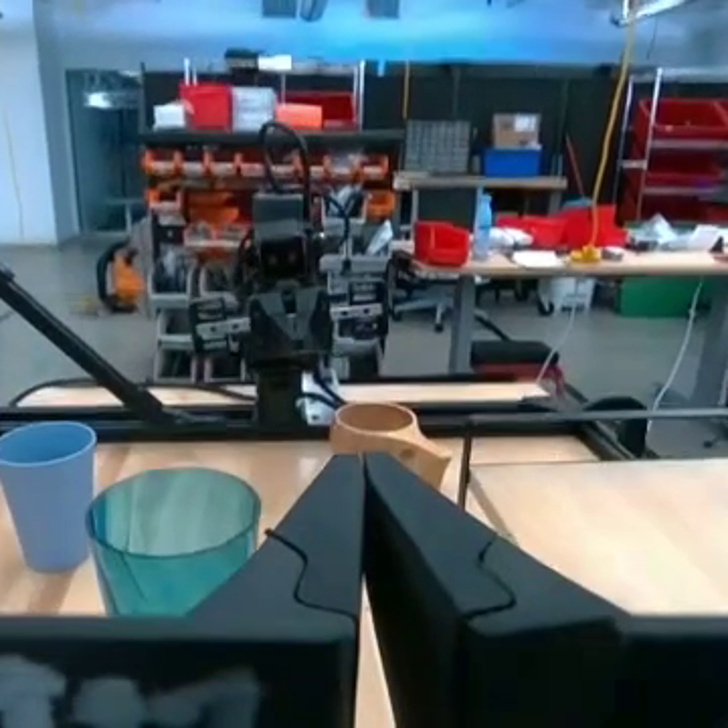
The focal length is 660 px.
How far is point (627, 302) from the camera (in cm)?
459.2
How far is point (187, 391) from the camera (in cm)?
93.8
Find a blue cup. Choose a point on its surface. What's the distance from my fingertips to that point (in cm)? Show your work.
Where the fingertips would meet: pixel (357, 478), depth ≈ 10.9 cm
Blue cup: pixel (33, 468), depth ≈ 49.4 cm
Forward = object depth - fingertip depth = 49.4 - 10.9 = 38.5 cm
Right of the fingertips ≈ -20.8 cm
Down from the fingertips ≈ 5.8 cm
Distance = sqrt(forward^2 + right^2 + down^2) = sqrt(38.5^2 + (-20.8)^2 + 5.8^2) = 44.1 cm
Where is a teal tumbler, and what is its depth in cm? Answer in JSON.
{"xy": [172, 518], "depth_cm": 37.7}
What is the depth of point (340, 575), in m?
0.065
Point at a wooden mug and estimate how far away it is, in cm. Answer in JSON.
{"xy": [375, 427], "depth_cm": 71.2}
